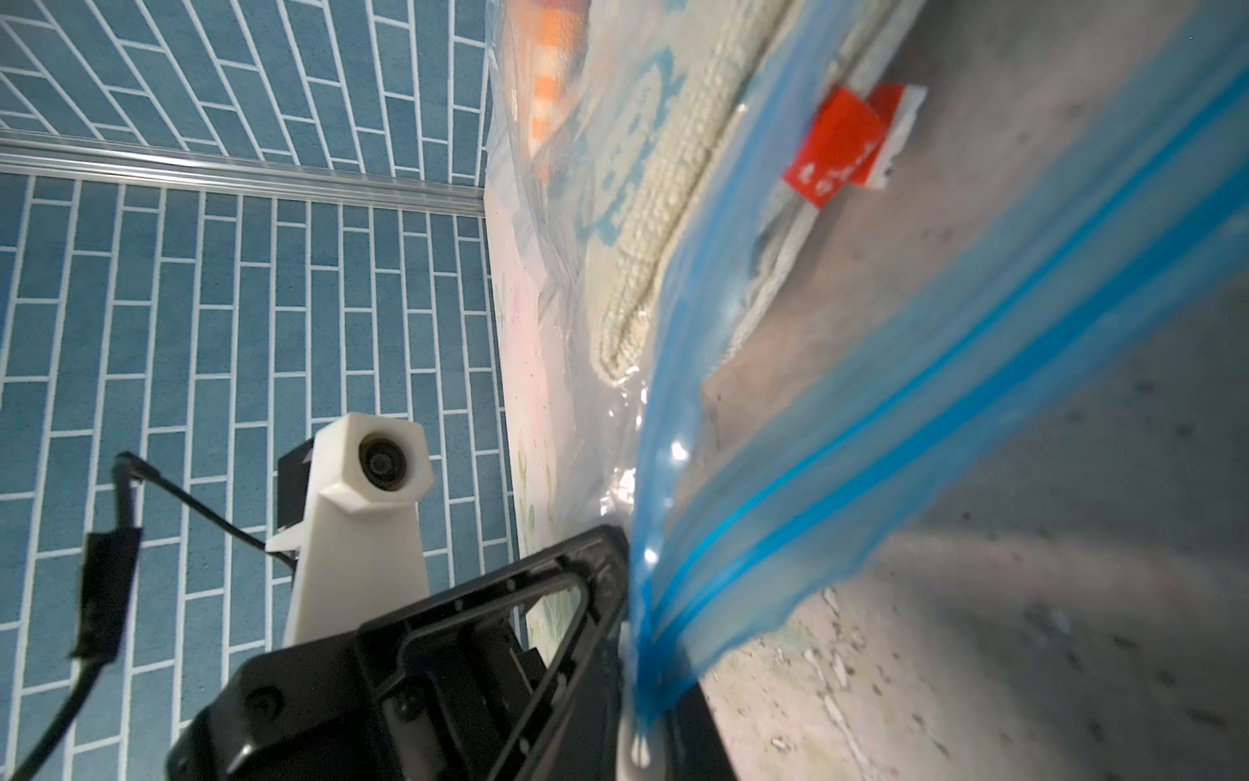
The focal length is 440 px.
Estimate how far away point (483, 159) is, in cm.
69.5
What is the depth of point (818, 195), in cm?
8.5
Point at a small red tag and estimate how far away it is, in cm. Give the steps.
Location: (847, 131)
Edge pixels: (810, 131), (858, 167)
Apparent size = sqrt((858 - 810)^2 + (167 - 131)^2) = 60 px
True size ≈ 1.1 cm
Distance from the camera = focal length * true size / apparent size = 440 * 1.1 / 60 = 8.1 cm
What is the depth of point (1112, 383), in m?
0.061
